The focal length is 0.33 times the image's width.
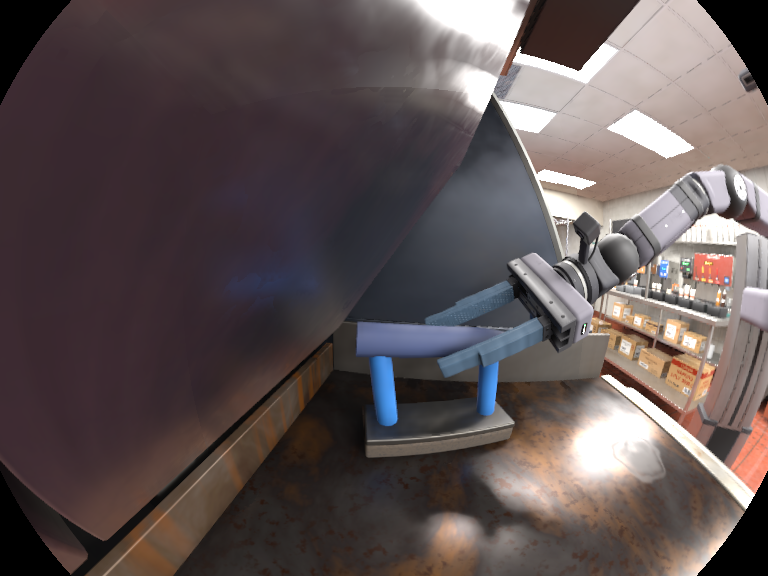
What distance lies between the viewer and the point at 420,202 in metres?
0.287

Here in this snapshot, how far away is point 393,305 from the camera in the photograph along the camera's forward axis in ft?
1.586

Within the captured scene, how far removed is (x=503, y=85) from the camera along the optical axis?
1660mm

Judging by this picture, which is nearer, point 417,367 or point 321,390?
point 321,390

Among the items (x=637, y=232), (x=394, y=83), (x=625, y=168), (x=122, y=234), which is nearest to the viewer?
(x=122, y=234)

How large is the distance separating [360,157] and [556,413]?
464 millimetres

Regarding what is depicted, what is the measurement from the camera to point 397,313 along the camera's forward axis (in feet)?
1.590

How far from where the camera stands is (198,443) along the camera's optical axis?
0.350 feet

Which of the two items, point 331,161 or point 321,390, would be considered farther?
point 321,390

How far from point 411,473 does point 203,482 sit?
217 mm

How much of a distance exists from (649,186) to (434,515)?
5691 mm

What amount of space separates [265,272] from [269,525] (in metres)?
0.244

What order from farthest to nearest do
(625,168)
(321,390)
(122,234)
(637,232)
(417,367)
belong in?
(625,168)
(417,367)
(321,390)
(637,232)
(122,234)

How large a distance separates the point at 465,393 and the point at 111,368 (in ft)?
1.557

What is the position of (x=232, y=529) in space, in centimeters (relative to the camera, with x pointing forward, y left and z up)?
(12.8, 13.8, -22.0)

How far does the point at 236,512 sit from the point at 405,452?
0.205 m

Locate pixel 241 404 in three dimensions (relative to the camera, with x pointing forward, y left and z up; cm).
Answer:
(15.3, 10.4, -8.5)

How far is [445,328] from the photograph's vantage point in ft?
0.930

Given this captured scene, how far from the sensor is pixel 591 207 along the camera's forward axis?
14.323 ft

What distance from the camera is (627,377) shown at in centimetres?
174.8

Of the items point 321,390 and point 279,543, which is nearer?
point 279,543

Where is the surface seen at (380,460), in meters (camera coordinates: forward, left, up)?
(0.259, 0.004, -0.207)

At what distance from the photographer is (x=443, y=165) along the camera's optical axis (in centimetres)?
24.1
